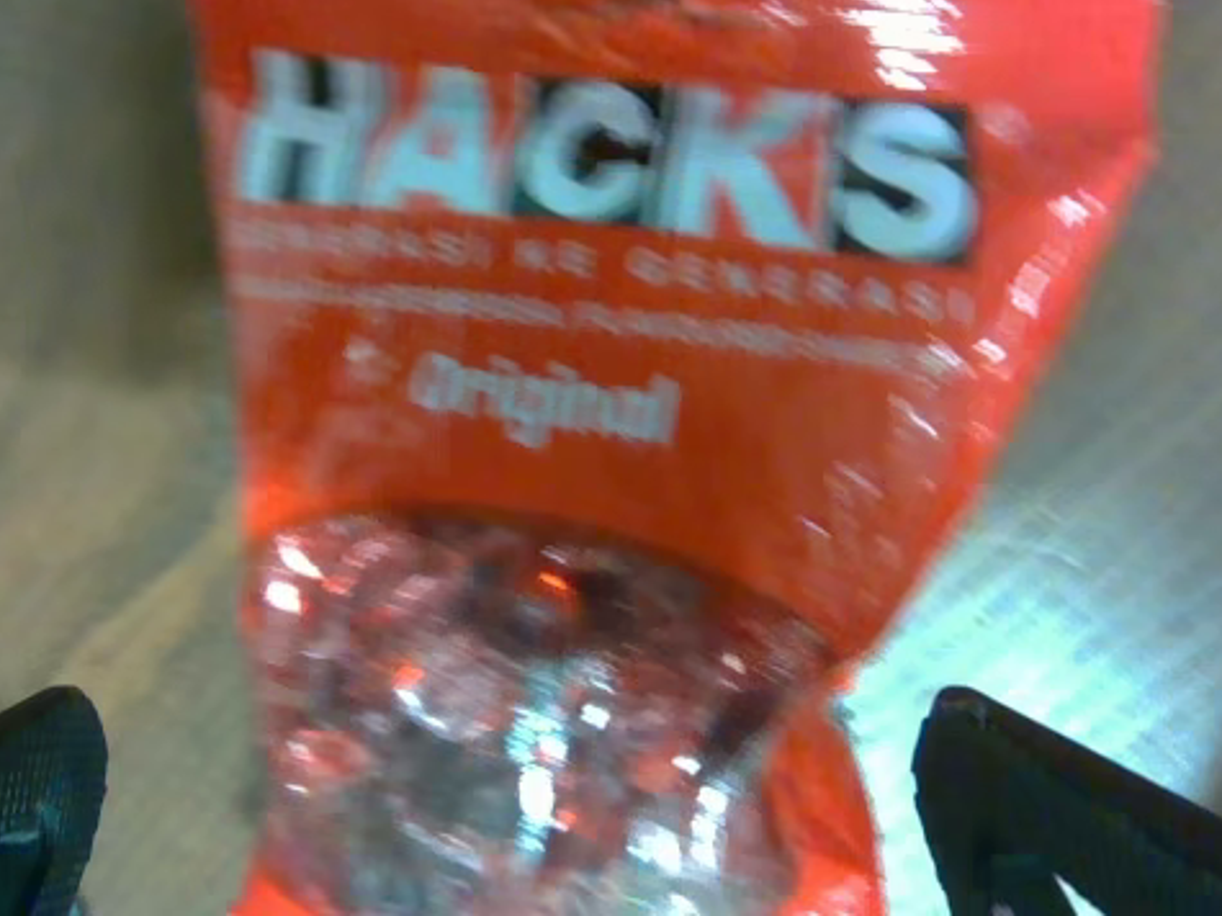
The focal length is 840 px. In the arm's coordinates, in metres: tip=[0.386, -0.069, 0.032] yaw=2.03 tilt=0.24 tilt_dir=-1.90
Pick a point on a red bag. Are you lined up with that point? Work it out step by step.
Red bag: at (665, 238)
Spot straight below the gripper: (520, 703)
Gap right in the picture ≈ 0.015 m
Gap up in the picture ≈ 0.057 m
Picture right, in the arm's axes = (cos(yaw), sin(yaw)) = (cos(2.03), sin(2.03)) = (-0.443, 0.896)
Picture up, in the arm's axes = (-sin(yaw), cos(yaw)) = (-0.896, -0.443)
Move = gap right × picture right + gap up × picture up = 0.015 × (-0.443, 0.896) + 0.057 × (-0.896, -0.443) = (-0.058, -0.012) m
Target = tip + move = (0.386, -0.069) + (-0.058, -0.012) = (0.328, -0.081) m
Length of the move = √((-0.058)² + (-0.012)²) = 0.059 m
Lined up (within 0.02 m)? 0.059 ≥ 0.02, so no
